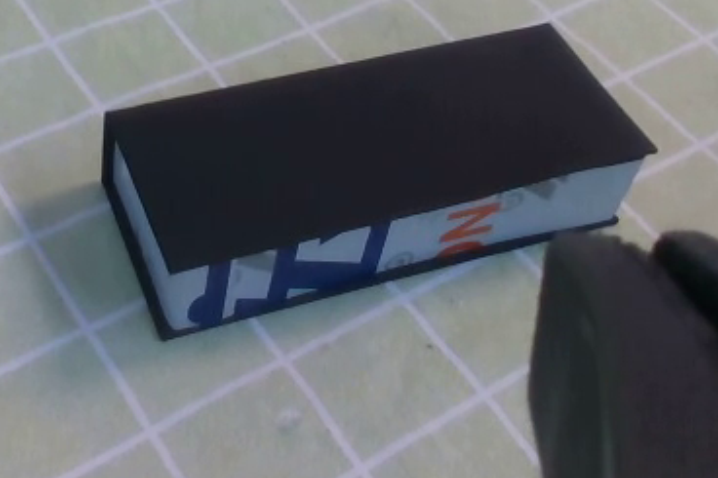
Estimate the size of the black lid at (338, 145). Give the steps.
Real size ≈ 16.2 cm
Edges: (138, 193), (598, 84)
Size in pixels = √((598 − 138)² + (193 − 84)²) = 473 px
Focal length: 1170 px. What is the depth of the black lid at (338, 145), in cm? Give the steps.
Distance from the camera = focal length × real size / size in pixels = 1170 × 16.2 / 473 = 40.1 cm
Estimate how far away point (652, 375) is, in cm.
8.1
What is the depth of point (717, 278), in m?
0.099
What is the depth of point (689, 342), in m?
0.087
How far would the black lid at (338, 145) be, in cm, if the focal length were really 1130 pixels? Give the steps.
Distance from the camera = focal length × real size / size in pixels = 1130 × 16.2 / 473 = 38.7 cm
